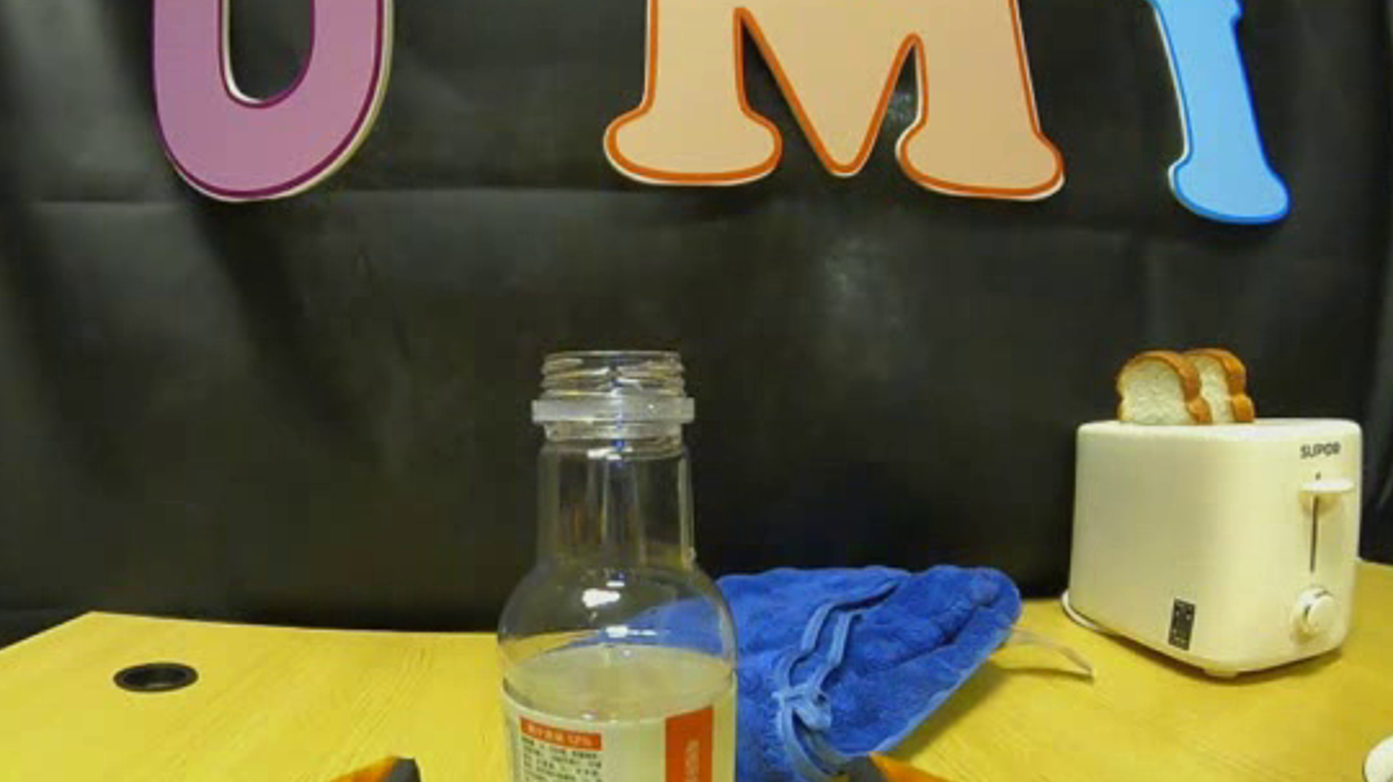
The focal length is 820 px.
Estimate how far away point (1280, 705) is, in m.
0.303
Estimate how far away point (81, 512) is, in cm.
49.1
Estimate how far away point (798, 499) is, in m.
0.529
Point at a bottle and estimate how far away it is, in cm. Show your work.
Pixel: (610, 615)
Edges: (501, 668), (733, 668)
Size in pixels = 733 - 501 = 232 px
Physical size ≈ 5.3 cm
Distance from the camera = focal length · physical size / size in pixels = 820 · 5.3 / 232 = 18.7 cm
